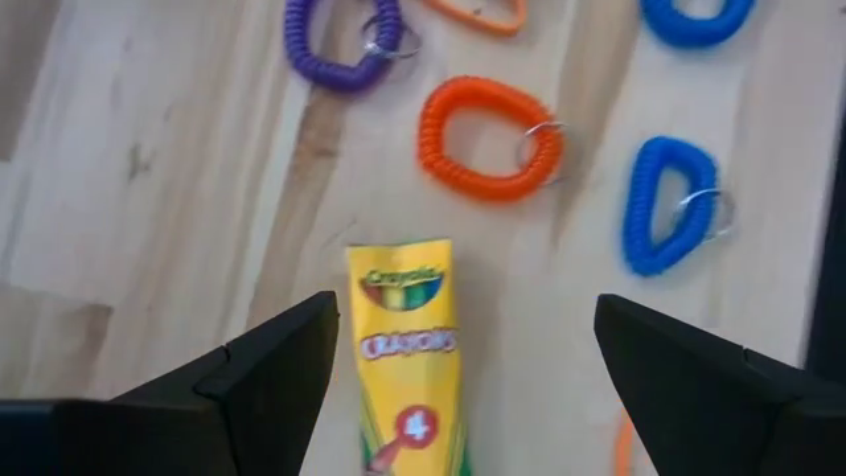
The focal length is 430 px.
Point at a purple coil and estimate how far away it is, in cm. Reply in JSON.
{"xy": [345, 78], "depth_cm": 15.3}
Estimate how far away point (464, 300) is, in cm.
16.3
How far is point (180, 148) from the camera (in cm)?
15.0
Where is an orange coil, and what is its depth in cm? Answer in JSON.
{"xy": [465, 93], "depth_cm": 16.0}
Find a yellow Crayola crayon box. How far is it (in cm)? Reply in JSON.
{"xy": [401, 275], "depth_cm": 14.3}
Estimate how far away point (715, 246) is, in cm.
17.9
